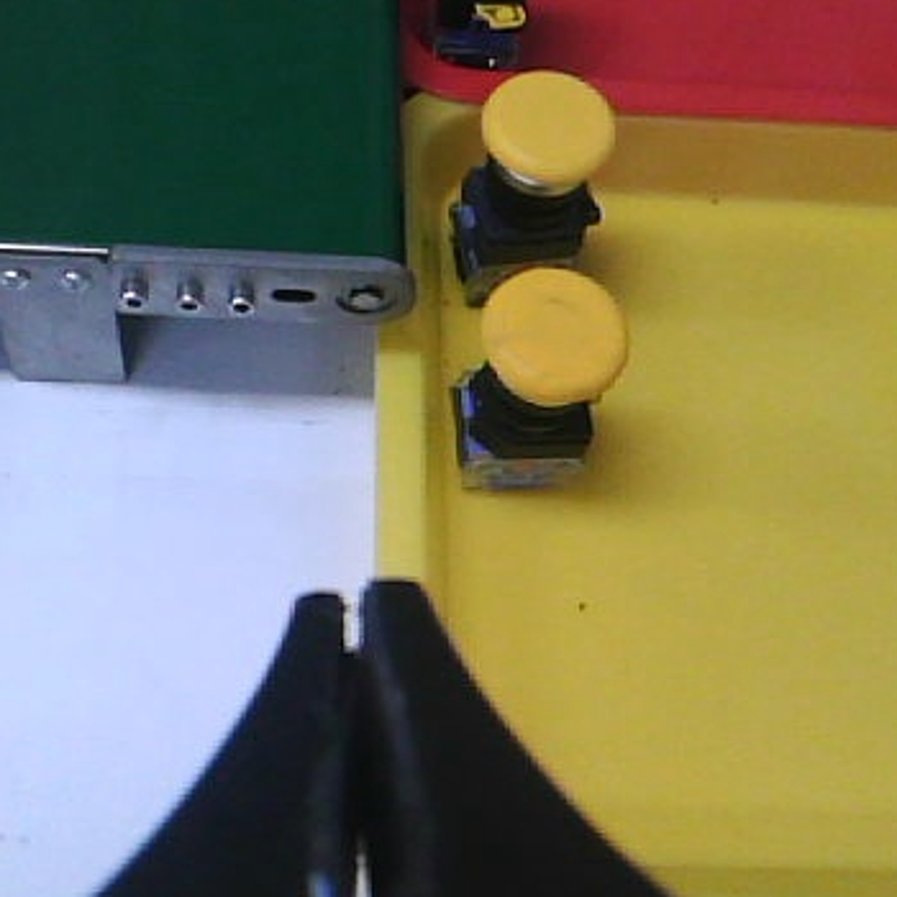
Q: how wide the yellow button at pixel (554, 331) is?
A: Around 36 mm.
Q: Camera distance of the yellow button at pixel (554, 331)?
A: Around 315 mm.
